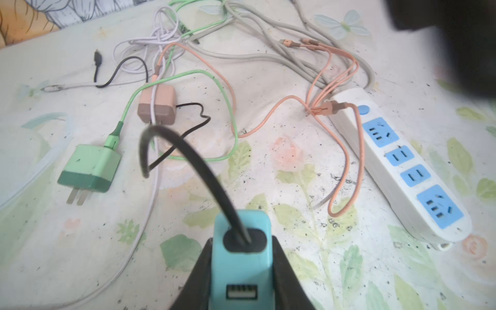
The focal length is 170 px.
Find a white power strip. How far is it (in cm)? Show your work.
Location: (402, 166)
Endpoints: (378, 185), (416, 152)
Span in the image = sqrt((416 - 378)^2 + (185 - 152)^2) = 50 px
True span: about 5.7 cm
Depth = focal length * true span / span in the image = 170 * 5.7 / 50 = 19.4 cm
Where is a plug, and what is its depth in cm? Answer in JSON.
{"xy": [241, 265], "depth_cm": 7.1}
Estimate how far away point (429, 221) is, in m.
0.174
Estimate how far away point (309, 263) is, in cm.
18.0
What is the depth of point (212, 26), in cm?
34.2
